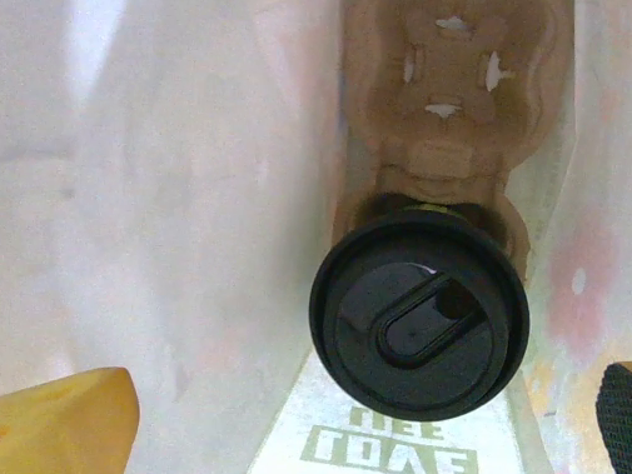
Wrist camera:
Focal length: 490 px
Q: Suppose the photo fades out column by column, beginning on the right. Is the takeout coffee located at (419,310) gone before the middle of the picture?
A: yes
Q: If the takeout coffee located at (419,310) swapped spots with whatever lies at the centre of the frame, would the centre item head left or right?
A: right
